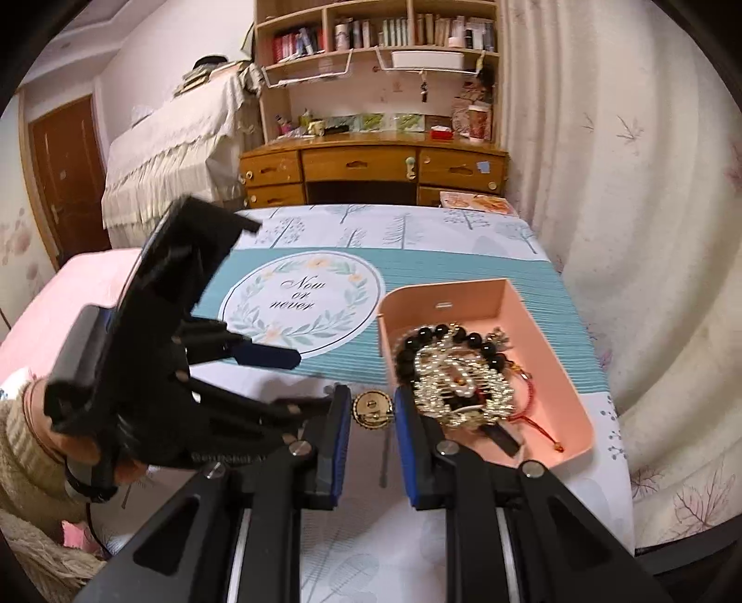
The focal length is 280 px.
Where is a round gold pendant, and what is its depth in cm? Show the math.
Location: (372, 407)
Edge pixels: (372, 390), (372, 429)
Span in the image = 429 − 390 = 39 px
Real span ≈ 1.8 cm
Distance = focal length × real span ÷ span in the image = 280 × 1.8 ÷ 39 = 12.9 cm
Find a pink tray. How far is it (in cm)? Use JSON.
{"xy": [480, 306], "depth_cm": 26.2}
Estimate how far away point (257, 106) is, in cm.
110.4
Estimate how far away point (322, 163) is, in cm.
104.3
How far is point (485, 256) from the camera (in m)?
0.37
